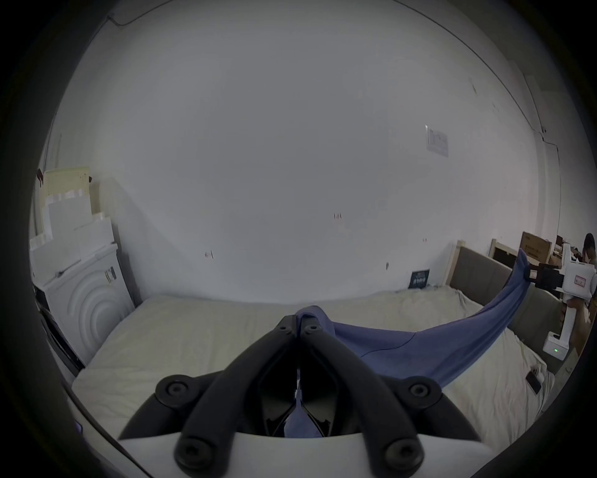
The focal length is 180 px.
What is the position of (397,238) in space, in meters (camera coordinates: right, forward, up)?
(0.561, 0.905, 0.007)

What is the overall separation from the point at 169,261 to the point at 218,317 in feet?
1.421

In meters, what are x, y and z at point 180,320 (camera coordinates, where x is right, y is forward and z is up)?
(-0.564, 0.663, -0.385)

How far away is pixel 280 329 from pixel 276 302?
902 millimetres

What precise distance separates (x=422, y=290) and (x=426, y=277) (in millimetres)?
131

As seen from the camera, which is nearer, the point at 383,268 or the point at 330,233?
the point at 330,233

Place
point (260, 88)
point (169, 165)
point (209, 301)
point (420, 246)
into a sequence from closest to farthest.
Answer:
point (260, 88) → point (169, 165) → point (209, 301) → point (420, 246)

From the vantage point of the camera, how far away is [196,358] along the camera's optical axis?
487 mm

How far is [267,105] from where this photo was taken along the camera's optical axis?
655 millimetres

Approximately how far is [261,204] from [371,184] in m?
0.549

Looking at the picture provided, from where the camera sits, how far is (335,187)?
2.616ft

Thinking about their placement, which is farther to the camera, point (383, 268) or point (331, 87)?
point (383, 268)

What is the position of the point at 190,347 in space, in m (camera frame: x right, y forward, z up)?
(-0.428, 0.527, -0.427)

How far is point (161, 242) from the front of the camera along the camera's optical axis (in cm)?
78.5

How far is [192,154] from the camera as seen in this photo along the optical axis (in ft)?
2.239

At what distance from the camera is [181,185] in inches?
28.28

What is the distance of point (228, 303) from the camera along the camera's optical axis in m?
0.866

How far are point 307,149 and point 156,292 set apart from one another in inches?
47.97

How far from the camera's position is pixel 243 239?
2.709 ft

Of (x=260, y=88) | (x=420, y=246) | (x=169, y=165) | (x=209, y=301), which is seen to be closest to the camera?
(x=260, y=88)

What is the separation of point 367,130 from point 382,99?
0.793ft

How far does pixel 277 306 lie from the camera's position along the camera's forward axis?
0.888 m

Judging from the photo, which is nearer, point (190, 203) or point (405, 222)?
point (190, 203)
